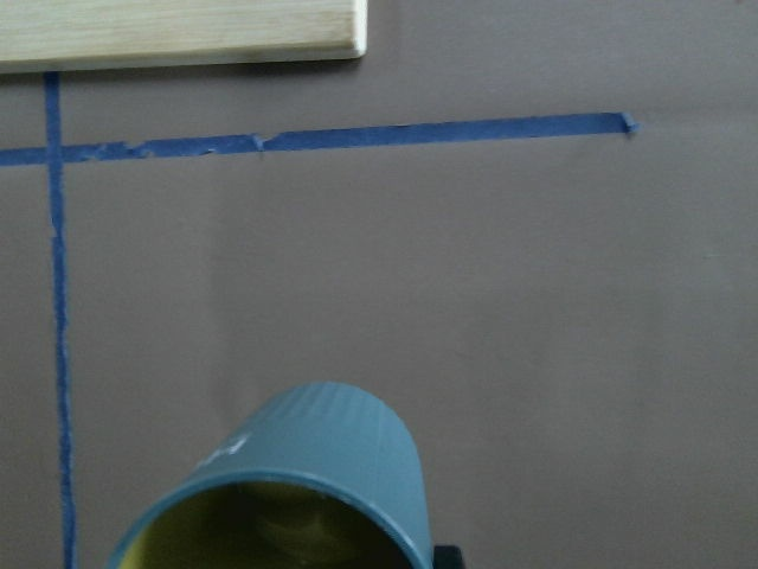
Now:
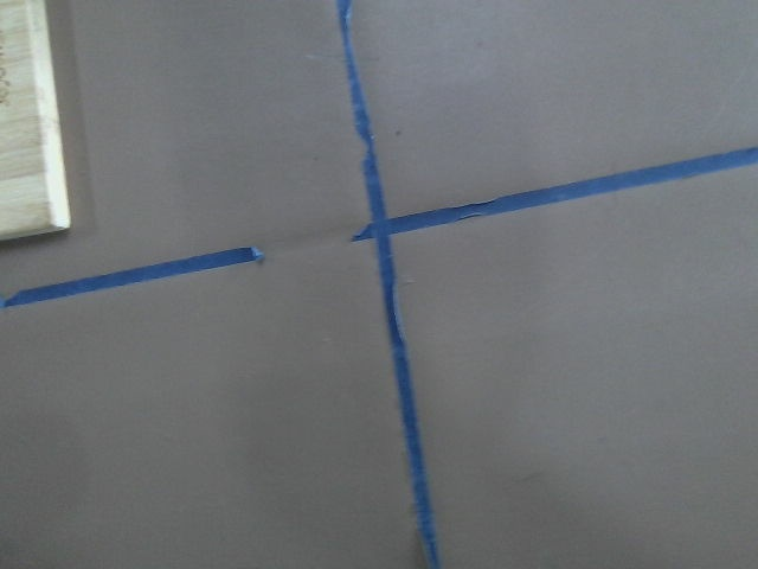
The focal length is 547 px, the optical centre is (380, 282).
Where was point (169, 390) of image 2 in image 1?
[466, 292]
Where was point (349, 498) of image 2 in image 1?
[698, 475]
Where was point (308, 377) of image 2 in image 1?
[670, 304]
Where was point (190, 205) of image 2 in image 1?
[540, 45]
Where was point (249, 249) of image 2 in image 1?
[616, 116]
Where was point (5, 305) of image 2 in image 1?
[262, 148]
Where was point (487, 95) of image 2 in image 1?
out of view
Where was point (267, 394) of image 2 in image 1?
[604, 318]
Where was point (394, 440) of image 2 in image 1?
out of view
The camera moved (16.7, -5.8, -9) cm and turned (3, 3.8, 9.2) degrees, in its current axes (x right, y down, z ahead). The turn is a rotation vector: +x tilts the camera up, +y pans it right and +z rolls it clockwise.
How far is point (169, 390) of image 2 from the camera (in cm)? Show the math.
In image 1: (466, 292)
Lens distortion: small
Without the rotation = (466, 292) rotated by (-3, -3.8, -9.2) degrees = (432, 309)
Shift in x = 432 - 169 = 263 px
Pixels from centre = 432 - 380 = 52 px
Depth = (focal length · move right - pixels from centre · move ahead) / shift = (547 · 16.7 - 52 · (-9)) / 263 = (9134.9 - (-468)) / 263 = 9602.9 / 263 = 36.5 cm
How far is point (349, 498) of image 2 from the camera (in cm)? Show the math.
In image 1: (698, 475)
Lens distortion: small
Without the rotation = (698, 475) rotated by (-3, -3.8, -9.2) degrees = (684, 450)
Shift in x = 684 - 349 = 335 px
Pixels from centre = 684 - 380 = 304 px
Depth = (focal length · move right - pixels from centre · move ahead) / shift = (547 · 16.7 - 304 · (-9)) / 335 = (9134.9 - (-2736)) / 335 = 11870.9 / 335 = 35.4 cm
